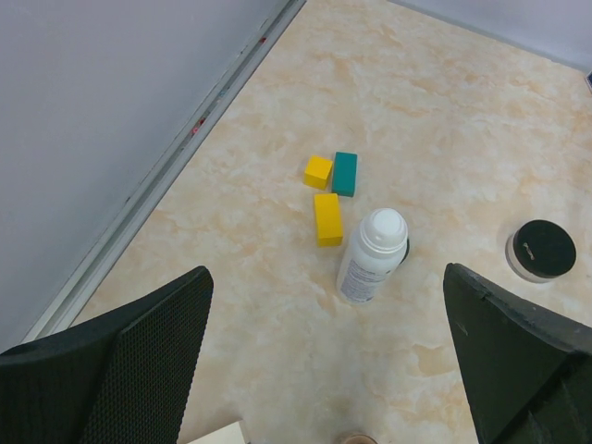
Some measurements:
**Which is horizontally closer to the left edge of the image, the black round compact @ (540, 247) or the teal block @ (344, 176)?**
the teal block

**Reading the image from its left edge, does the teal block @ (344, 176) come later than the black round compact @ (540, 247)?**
no

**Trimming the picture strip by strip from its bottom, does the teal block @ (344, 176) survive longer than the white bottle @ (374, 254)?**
yes

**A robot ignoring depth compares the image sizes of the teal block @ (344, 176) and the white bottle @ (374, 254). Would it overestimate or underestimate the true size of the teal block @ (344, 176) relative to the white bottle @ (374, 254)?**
underestimate

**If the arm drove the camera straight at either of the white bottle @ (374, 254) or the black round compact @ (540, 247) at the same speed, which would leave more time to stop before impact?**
the black round compact

